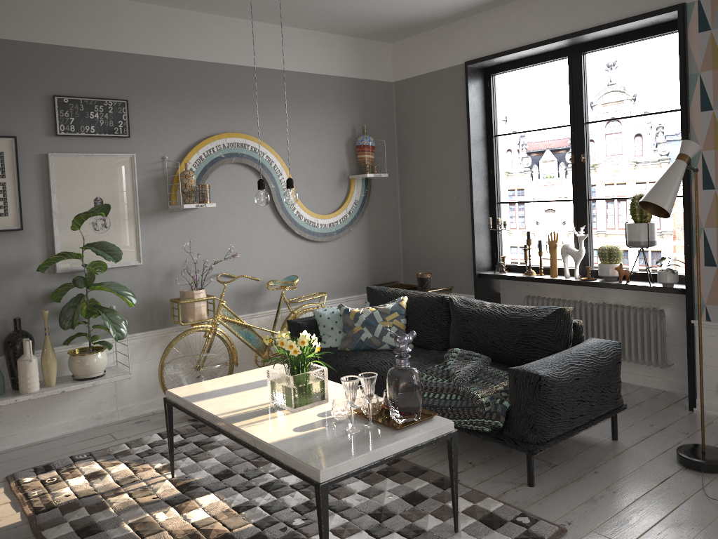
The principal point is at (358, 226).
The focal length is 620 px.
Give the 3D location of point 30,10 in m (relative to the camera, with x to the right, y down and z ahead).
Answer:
(-2.16, -1.42, 4.08)

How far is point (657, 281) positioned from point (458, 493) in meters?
2.31

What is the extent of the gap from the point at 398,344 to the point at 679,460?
1.78 m

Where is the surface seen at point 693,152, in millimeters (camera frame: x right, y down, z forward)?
(1704, -379, 3163)

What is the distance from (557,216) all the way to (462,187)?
36519 mm

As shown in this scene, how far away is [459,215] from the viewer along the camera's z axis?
554 centimetres

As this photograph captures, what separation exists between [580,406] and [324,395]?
1.36 meters

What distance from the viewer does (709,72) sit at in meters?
3.87

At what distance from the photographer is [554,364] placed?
3.21 m

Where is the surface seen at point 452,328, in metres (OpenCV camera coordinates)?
(0.63, 0.68, 4.18)

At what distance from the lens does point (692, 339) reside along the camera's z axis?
403 cm

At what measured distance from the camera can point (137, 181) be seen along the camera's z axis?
4522 millimetres

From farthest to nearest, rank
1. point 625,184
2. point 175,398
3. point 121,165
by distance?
point 625,184 → point 121,165 → point 175,398

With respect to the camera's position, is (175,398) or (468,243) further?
(468,243)

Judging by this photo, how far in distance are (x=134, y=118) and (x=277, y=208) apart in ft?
4.40

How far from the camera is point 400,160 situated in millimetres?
6092

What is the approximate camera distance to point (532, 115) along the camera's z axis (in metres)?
41.0

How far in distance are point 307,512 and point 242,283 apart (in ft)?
7.89

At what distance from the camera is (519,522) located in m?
2.75

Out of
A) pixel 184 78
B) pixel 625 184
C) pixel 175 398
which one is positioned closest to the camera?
pixel 175 398

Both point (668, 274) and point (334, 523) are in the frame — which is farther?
point (668, 274)

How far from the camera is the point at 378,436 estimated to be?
254 centimetres

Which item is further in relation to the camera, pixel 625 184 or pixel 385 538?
pixel 625 184
